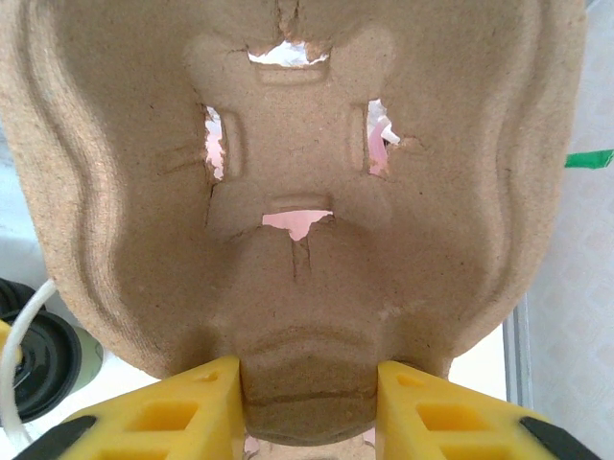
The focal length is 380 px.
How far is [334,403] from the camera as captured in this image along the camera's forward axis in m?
0.09

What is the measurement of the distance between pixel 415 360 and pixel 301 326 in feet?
0.10

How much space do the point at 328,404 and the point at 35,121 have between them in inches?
3.21

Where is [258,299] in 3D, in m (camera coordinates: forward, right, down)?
(0.092, -0.012, 0.016)

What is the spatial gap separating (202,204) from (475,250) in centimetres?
6.8

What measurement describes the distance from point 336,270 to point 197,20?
66 mm

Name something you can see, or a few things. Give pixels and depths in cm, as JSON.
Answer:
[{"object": "pulp cup carrier", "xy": [298, 172], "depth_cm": 10.5}]

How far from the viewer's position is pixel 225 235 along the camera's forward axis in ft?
0.34

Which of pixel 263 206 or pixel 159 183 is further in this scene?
pixel 263 206

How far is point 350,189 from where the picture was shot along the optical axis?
107mm

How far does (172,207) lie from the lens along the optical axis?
0.293 feet

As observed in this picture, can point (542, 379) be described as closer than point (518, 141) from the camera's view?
No

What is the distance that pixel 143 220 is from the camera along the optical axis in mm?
82

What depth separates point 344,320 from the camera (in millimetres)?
86

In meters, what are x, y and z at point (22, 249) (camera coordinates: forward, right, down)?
(0.428, -0.326, 0.019)

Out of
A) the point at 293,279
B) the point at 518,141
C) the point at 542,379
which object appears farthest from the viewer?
the point at 542,379

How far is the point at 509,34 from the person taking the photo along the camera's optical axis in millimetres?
67

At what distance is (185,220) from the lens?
94mm
